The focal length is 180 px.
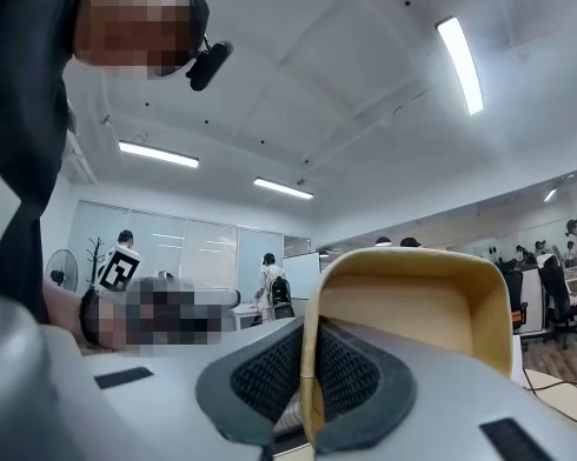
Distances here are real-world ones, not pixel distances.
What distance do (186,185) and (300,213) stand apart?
115.38 inches

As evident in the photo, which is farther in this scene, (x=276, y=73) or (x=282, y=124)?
(x=282, y=124)

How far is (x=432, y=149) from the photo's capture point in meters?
2.597

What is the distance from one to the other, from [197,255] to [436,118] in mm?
5162

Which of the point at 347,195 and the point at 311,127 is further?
the point at 347,195

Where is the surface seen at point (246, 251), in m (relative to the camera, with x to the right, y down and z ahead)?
(-0.954, 0.464, 4.044)

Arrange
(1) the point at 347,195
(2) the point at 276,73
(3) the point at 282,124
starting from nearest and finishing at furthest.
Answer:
(2) the point at 276,73, (3) the point at 282,124, (1) the point at 347,195

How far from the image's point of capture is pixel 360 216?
3.834m

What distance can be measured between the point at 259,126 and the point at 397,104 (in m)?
2.377

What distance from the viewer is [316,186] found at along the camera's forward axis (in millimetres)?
4533

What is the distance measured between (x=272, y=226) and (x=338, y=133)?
2605 mm

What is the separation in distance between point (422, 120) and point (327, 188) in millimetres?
2775

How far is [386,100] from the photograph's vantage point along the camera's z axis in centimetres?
219.0

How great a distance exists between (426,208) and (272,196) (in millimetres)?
3550

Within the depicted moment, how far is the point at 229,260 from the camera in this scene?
3.803 metres

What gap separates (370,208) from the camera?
144.36 inches

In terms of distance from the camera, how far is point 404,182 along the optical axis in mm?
3069

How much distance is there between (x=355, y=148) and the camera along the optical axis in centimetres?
332.0

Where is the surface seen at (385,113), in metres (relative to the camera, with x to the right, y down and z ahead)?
(1.579, -2.008, 2.429)

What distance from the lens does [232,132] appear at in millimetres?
3096

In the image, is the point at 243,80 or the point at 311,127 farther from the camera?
the point at 311,127

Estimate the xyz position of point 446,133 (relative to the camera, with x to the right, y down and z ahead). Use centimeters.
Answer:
(286.5, -185.3, 230.8)

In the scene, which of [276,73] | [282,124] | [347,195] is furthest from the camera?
[347,195]
